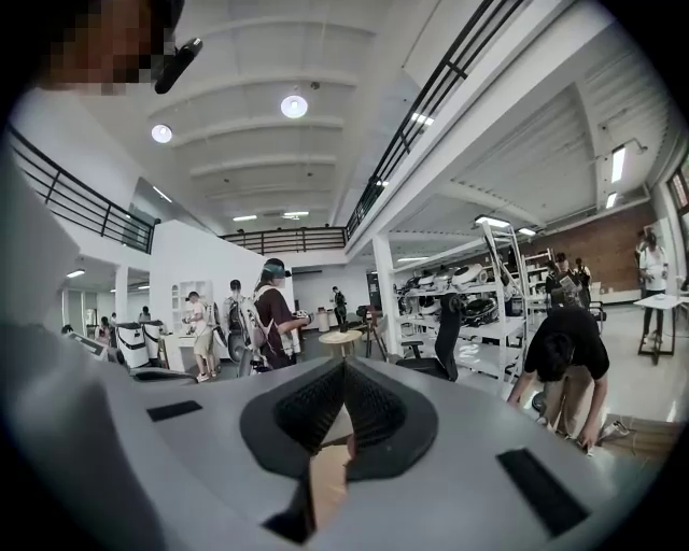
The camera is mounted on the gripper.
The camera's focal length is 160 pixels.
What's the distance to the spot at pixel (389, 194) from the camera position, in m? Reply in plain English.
The spot at pixel (389, 194) lies at roughly 2.24 meters from the camera.
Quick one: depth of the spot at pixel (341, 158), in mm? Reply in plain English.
The spot at pixel (341, 158) is at a depth of 4860 millimeters.
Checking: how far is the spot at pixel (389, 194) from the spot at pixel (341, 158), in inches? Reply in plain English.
The spot at pixel (341, 158) lies at a distance from the spot at pixel (389, 194) of about 154 inches.
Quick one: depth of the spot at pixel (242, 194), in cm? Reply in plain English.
Along the camera's viewing axis, the spot at pixel (242, 194) is 588 centimeters out.
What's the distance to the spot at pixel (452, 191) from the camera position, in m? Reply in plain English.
The camera sees the spot at pixel (452, 191) at a depth of 1.85 meters.
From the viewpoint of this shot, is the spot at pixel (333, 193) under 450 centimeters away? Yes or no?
No
